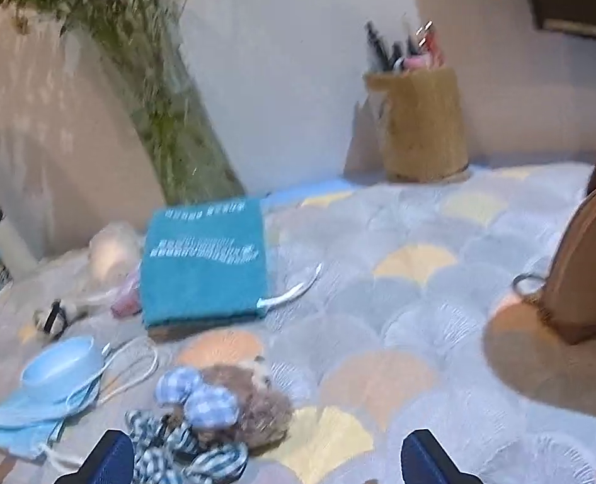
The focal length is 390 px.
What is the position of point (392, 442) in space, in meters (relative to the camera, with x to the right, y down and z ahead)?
(0.044, 0.087, 0.152)

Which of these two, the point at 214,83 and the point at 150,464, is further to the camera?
the point at 214,83

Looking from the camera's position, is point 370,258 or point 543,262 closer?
point 543,262

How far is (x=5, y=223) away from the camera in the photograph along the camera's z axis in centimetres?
45.6

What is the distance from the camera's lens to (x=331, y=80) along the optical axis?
41.0cm

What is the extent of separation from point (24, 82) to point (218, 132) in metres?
0.28

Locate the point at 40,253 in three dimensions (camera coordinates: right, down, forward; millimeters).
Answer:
(-414, -2, 532)

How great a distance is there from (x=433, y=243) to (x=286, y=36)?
27.1 centimetres

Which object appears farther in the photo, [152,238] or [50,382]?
[152,238]

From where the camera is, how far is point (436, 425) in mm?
152

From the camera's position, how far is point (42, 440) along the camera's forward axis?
0.19m

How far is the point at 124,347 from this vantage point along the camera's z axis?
0.26 meters

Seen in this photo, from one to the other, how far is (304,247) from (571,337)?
0.686 feet

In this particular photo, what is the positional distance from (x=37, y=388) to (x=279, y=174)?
35.1 centimetres

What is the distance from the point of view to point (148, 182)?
0.49m

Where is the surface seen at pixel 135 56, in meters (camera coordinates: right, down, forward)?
(-0.153, -0.194, 0.335)

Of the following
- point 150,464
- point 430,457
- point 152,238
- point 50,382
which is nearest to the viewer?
point 430,457

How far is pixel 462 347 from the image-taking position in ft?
0.62

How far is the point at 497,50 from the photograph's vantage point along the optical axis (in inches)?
14.16

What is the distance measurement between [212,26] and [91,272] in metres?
0.29

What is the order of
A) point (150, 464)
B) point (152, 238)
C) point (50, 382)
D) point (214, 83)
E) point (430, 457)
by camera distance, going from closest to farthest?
point (430, 457), point (150, 464), point (50, 382), point (152, 238), point (214, 83)

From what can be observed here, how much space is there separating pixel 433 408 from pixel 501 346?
2.11 inches

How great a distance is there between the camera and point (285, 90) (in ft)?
1.38
